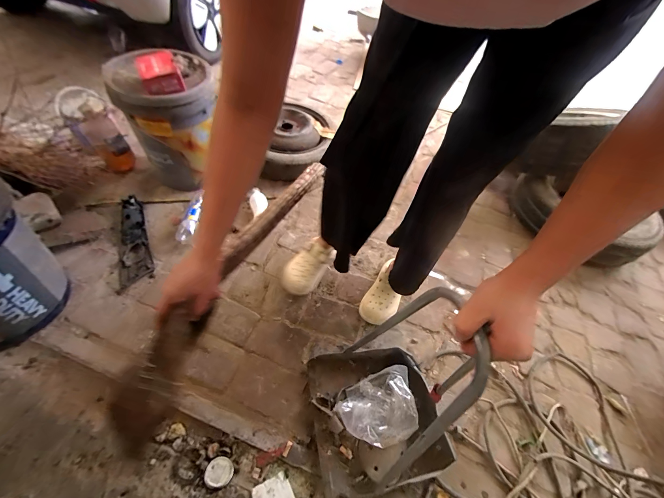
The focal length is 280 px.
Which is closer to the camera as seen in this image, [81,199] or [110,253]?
[110,253]

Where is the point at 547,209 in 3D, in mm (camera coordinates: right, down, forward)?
(872, -161, 1152)

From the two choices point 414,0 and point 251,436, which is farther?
point 251,436

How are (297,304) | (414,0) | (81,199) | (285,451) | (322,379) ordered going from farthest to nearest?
1. (81,199)
2. (297,304)
3. (322,379)
4. (285,451)
5. (414,0)

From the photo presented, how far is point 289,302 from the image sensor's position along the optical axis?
86.6 centimetres

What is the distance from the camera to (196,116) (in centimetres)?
87.6

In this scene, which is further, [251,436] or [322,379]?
[322,379]

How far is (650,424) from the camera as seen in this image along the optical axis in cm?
79.4

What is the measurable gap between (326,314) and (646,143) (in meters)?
0.745

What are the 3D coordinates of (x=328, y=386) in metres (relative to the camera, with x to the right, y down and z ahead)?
(-0.010, 0.354, 0.729)

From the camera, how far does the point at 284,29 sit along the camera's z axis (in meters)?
0.292

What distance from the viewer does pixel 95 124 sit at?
3.203ft

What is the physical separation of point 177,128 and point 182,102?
7.4cm

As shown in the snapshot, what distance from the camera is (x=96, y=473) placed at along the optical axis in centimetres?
56.7

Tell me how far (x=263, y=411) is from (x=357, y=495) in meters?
0.269

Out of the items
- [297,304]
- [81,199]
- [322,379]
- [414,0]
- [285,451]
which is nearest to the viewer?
[414,0]

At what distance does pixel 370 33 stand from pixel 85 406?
8.033ft

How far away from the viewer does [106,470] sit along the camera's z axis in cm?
57.0

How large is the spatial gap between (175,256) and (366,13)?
2.025 m

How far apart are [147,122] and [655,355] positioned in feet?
5.838

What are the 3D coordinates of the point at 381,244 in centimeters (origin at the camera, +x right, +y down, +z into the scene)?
(18.6, -1.7, 105.9)

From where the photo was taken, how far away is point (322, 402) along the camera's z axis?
0.705 m

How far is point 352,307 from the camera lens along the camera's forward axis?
2.941 ft
